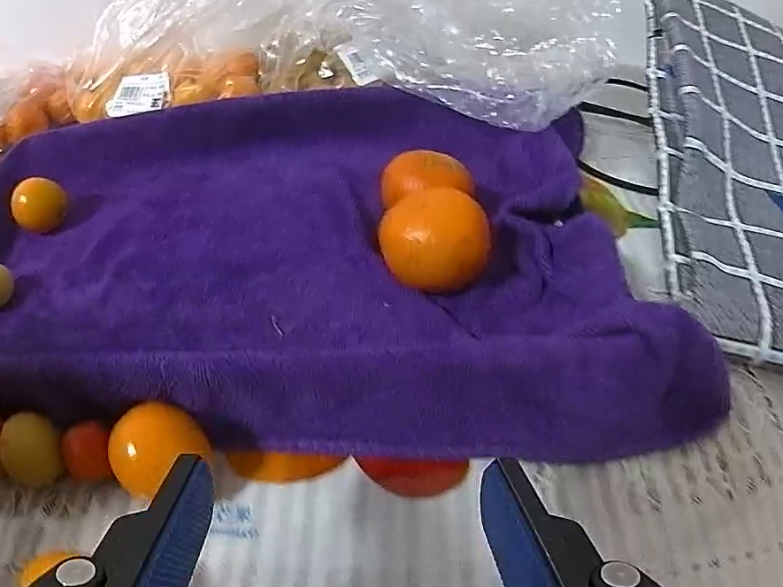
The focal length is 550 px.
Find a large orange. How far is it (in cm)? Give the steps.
Location: (434, 238)
Edges: (379, 239), (490, 239)
Span in pixels = 490 - 379 = 111 px
Real span: about 4.2 cm
Depth = focal length * real span / span in pixels = 550 * 4.2 / 111 = 20.8 cm
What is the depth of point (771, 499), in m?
0.136
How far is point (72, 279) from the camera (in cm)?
24.8
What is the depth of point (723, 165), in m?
0.229
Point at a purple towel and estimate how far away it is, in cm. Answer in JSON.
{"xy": [213, 274], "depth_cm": 23.9}
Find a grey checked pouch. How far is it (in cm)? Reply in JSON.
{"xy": [779, 158], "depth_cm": 23.1}
